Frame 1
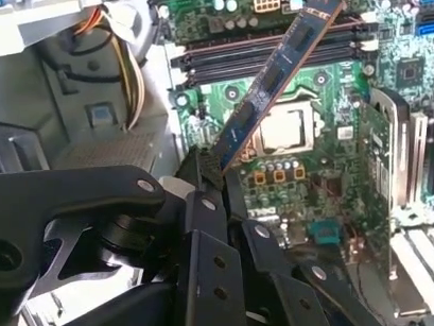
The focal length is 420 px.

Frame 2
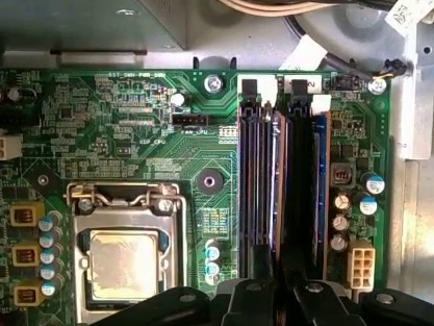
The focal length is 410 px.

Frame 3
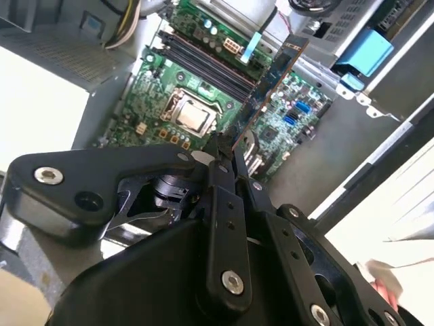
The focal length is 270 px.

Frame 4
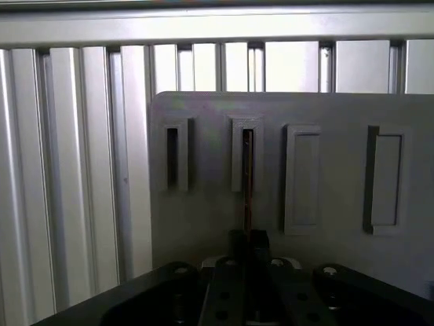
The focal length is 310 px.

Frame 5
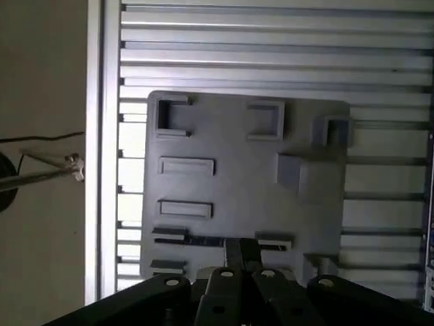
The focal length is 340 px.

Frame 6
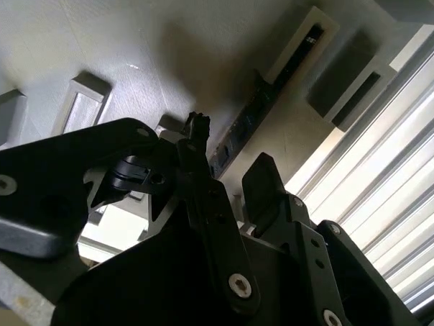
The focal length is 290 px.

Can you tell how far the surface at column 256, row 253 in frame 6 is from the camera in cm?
around 8.3 centimetres
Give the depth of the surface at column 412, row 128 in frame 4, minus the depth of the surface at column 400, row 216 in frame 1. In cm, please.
-25.6 centimetres
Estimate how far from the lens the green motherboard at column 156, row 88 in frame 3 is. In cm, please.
around 35.7 centimetres
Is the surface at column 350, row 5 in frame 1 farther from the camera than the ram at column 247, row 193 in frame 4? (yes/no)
yes
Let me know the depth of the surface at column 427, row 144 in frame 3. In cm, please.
around 22.2 centimetres
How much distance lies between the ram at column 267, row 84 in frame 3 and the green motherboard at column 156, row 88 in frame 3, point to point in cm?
around 24.2 centimetres
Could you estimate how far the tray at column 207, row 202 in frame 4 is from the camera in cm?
around 17.1 centimetres
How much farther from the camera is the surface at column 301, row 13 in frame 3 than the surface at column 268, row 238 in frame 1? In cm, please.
15.3 centimetres
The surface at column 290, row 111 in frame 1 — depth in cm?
around 36.9 centimetres
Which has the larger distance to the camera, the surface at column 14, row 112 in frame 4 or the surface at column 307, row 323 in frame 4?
the surface at column 14, row 112 in frame 4
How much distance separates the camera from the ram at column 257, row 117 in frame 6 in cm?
around 14.1 centimetres
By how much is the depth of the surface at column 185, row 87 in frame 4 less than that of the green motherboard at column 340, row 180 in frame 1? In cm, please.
23.0 centimetres
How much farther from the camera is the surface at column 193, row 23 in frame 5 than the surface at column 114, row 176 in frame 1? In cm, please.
25.4 centimetres
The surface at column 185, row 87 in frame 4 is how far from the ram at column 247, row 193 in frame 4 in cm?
around 6.8 centimetres
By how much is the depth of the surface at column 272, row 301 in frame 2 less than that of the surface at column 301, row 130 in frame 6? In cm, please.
5.1 centimetres
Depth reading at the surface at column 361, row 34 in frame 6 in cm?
around 13.9 centimetres
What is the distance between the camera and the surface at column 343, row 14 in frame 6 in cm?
around 13.5 centimetres
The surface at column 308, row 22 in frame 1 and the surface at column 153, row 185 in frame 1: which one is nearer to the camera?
the surface at column 153, row 185 in frame 1
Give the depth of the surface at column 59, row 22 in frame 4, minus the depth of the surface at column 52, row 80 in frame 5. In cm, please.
-95.5 centimetres
